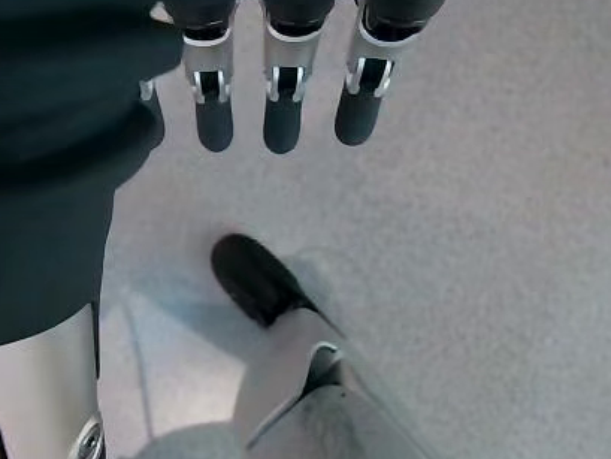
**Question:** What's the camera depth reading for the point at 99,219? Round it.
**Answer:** 7 cm.

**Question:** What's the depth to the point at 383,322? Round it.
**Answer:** 56 cm.

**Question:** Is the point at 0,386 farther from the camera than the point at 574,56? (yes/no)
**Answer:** No.

